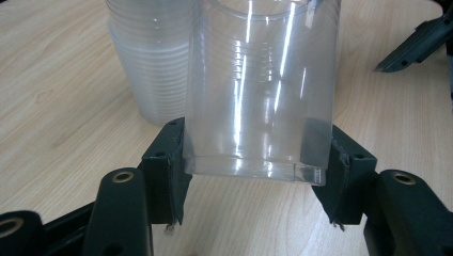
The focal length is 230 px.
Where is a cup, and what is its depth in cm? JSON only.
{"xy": [263, 47], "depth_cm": 7.6}
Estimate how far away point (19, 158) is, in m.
0.201
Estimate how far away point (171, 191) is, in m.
0.076
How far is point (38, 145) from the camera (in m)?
0.208
